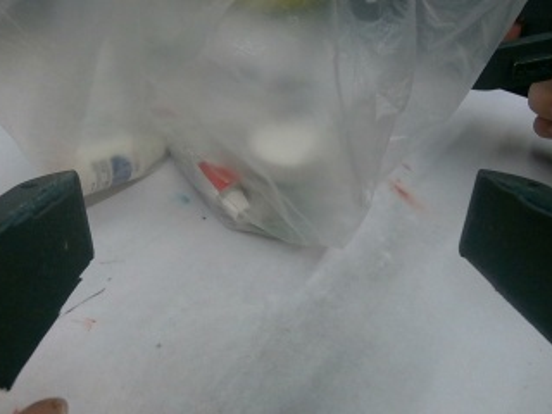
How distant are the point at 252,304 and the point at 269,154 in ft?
0.268

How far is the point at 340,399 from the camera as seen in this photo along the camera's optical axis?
0.538ft

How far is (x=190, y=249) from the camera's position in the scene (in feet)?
0.698

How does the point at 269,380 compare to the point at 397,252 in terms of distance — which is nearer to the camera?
the point at 269,380

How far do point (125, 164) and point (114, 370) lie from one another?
0.124 meters

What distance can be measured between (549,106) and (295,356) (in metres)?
0.247

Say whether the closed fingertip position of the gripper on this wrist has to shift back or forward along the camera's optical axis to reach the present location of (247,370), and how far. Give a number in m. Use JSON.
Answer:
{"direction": "forward", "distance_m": 0.060}

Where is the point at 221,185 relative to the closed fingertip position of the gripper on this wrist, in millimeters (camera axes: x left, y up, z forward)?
(33, 9, 123)

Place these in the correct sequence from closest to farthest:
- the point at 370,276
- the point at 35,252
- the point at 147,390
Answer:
1. the point at 35,252
2. the point at 147,390
3. the point at 370,276

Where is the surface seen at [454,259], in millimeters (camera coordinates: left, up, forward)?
(-106, -31, 227)

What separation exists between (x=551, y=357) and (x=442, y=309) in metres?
0.052

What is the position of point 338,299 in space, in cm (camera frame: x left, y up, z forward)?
(-3.3, -4.9, 20.0)

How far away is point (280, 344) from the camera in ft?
0.585

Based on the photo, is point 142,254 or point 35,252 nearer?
point 35,252

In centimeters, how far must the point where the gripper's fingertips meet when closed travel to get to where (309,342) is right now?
10.2

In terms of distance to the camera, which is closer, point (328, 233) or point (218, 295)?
point (218, 295)

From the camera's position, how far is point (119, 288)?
190mm

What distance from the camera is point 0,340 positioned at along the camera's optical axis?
0.057m

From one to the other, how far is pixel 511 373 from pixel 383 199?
4.77 inches

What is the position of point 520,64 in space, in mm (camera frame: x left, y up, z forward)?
(-145, 85, 228)

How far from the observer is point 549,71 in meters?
0.230

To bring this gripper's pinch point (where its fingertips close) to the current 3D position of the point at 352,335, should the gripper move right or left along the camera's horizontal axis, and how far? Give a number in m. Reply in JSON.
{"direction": "right", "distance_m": 0.038}

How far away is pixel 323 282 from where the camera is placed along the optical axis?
0.677ft

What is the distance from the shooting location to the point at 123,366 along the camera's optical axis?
164 millimetres

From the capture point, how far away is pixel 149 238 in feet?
0.704

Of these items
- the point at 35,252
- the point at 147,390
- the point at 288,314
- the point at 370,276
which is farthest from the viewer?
the point at 370,276

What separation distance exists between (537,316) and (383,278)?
14.3 centimetres
